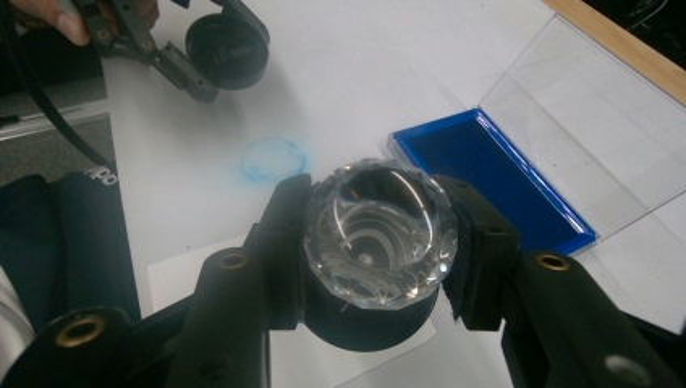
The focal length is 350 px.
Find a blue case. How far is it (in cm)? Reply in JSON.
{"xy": [458, 146], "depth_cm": 27.0}
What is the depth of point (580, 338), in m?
0.05
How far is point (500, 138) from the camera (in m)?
0.28
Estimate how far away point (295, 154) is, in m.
0.27
